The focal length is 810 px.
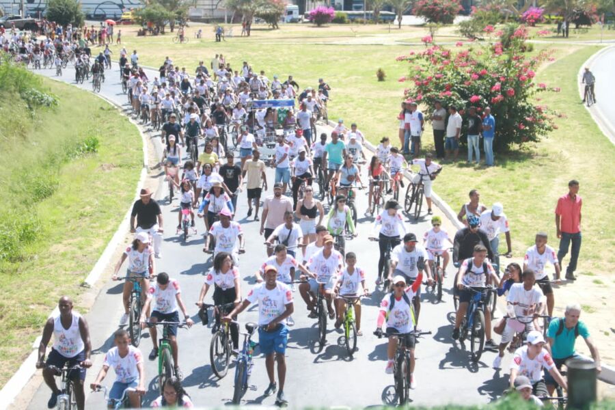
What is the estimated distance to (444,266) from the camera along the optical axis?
13953 mm

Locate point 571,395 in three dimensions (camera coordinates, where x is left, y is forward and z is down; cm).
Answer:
(-152, 463, 109)

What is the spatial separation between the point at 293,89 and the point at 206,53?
89.2ft

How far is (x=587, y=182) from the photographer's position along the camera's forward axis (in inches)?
969

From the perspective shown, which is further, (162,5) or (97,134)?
(162,5)

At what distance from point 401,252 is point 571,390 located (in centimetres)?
812

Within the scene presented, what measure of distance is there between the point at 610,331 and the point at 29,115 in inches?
1154

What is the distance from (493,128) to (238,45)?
43454 mm

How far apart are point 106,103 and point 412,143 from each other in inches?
730

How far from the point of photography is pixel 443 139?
27.9m

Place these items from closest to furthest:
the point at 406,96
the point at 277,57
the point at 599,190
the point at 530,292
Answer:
the point at 530,292
the point at 599,190
the point at 406,96
the point at 277,57

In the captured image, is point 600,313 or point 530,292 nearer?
point 530,292

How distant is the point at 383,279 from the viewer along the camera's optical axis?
14898 millimetres

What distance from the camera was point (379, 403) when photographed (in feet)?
34.3

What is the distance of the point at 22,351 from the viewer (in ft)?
41.6

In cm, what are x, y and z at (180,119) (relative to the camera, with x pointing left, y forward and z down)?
(498, 3170, -337)

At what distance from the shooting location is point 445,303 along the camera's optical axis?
1417 centimetres

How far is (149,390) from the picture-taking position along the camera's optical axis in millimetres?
10938

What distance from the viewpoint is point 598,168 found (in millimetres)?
26062

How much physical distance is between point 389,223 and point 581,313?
3.74m

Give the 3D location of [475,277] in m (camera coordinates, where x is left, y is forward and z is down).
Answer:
(-2.53, 12.12, 1.09)

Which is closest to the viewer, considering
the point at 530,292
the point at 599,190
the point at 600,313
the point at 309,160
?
the point at 530,292

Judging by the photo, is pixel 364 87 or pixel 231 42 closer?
pixel 364 87
